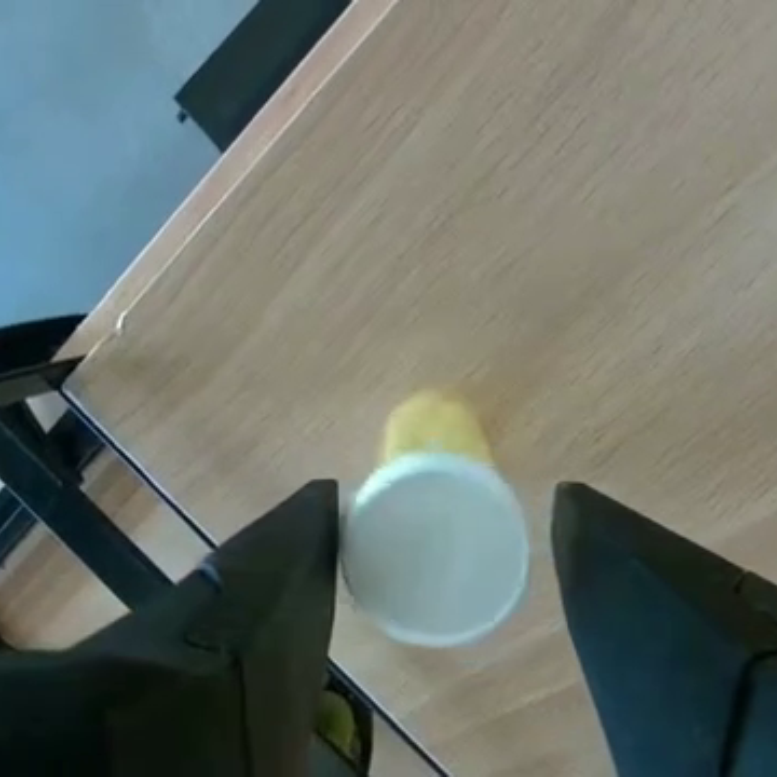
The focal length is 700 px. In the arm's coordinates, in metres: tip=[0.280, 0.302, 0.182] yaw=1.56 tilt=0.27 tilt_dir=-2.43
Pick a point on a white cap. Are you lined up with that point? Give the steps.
White cap: at (437, 538)
Going straight down, the gripper lands at: (459, 516)
Offset right in the image ~ -0.002 m
Offset up in the image ~ 0.001 m
Image right, in the arm's axes = (cos(yaw), sin(yaw)) = (cos(1.56), sin(1.56)) = (0.011, 1.000)
Image up, in the arm's axes = (-sin(yaw), cos(yaw)) = (-1.000, 0.011)
Move = offset right * image right + offset up * image up = -0.002 * (0.011, 1.000) + 0.001 * (-1.000, 0.011) = (-0.001, -0.002) m
New position = tip + move = (0.280, 0.302) + (-0.001, -0.002) = (0.279, 0.300) m
Distance to move = sqrt((-0.001)**2 + (-0.002)**2) = 0.002 m
Lined up (within 0.02 m)? 0.002 < 0.02, so yes
